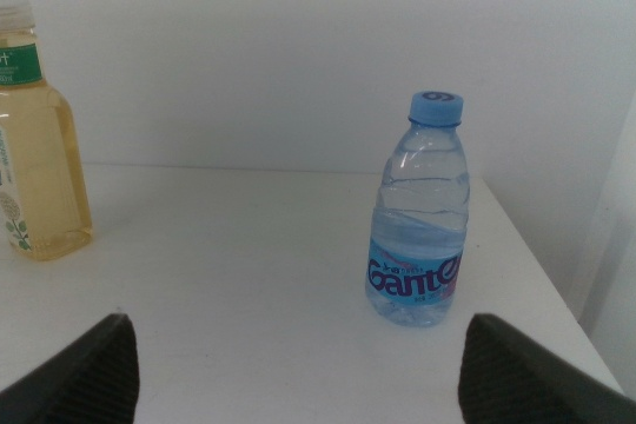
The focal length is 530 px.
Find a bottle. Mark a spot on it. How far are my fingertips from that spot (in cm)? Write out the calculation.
Where the fingertips would meet: at (297, 358), depth ~ 11.9 cm
Bottle: at (419, 217), depth ~ 35.1 cm
Forward = object depth - fingertip depth = 35.1 - 11.9 = 23.2 cm
Right of the fingertips ~ 9.5 cm
Down from the fingertips ~ -3.0 cm
Distance = sqrt(forward**2 + right**2 + down**2) = sqrt(23.2**2 + 9.5**2 + (-3.0)**2) = 25.2 cm
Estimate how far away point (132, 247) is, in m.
0.477
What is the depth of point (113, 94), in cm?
60.7
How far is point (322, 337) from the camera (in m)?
0.376
